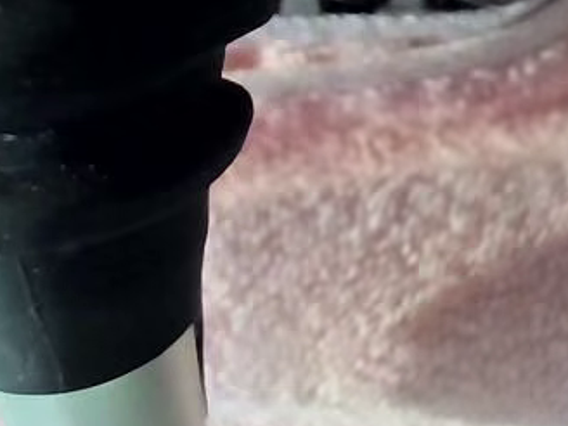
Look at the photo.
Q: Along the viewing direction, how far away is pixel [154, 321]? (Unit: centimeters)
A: 6.4 cm.
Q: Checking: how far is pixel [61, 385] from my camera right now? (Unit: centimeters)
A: 6.3 cm.
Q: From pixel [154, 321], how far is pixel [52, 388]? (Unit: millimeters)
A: 14 mm.
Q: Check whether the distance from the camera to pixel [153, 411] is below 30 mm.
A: No.
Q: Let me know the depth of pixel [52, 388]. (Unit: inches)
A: 2.5 in.
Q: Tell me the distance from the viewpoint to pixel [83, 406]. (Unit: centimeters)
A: 6.6 cm.
